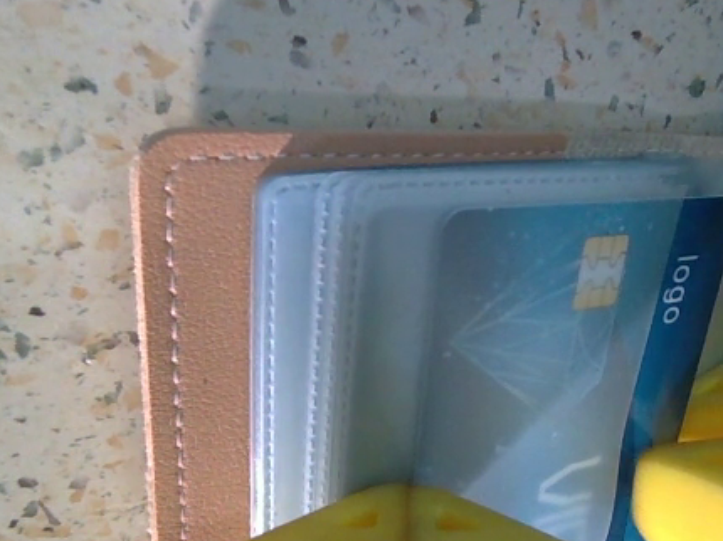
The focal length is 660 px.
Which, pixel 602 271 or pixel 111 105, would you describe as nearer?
pixel 111 105

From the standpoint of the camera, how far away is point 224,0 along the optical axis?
73 millimetres

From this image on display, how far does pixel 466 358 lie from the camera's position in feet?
0.30

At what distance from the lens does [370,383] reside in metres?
0.09

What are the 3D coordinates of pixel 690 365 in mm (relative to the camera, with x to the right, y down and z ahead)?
(57, 16, 109)

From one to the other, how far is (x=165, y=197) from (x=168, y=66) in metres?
0.01

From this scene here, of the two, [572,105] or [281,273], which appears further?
[572,105]

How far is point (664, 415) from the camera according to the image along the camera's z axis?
11.0 cm

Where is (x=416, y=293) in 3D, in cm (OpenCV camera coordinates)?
(0.7, 0.3, 8.3)

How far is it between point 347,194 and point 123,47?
1.11 inches

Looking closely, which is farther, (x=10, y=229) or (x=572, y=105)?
(x=572, y=105)

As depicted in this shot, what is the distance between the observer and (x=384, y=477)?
9.1 centimetres

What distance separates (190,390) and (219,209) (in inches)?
0.89

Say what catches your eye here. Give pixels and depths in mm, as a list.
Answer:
- card holder (205, 351): 79 mm
- blue credit card (565, 335): 96 mm

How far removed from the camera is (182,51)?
73mm

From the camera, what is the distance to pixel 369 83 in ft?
0.27

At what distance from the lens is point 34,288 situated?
7.5 cm

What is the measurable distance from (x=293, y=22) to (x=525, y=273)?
0.04 metres
